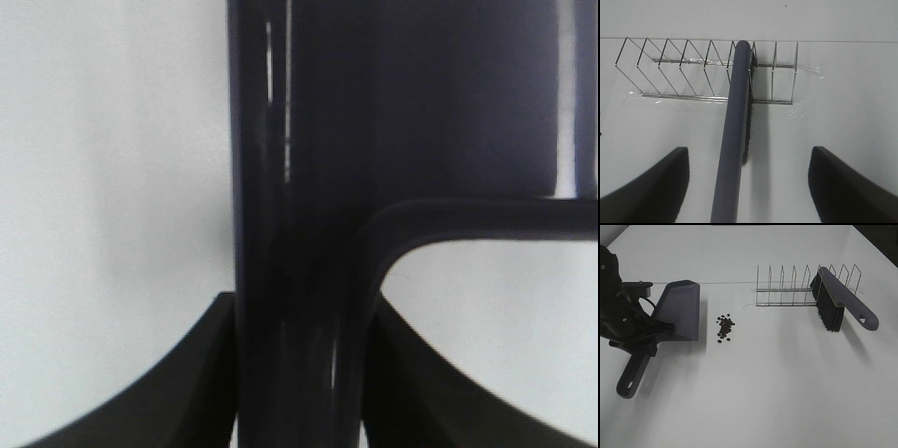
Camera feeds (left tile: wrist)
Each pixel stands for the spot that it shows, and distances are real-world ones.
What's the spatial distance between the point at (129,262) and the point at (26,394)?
~6.9cm
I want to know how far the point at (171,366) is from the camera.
~8.2cm
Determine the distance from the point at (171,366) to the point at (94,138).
~10.9cm
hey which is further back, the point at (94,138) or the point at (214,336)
The point at (94,138)
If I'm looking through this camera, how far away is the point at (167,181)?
~16.7cm
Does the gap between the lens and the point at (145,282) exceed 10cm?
Yes
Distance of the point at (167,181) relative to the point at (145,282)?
~4.0cm
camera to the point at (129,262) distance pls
~17.3cm
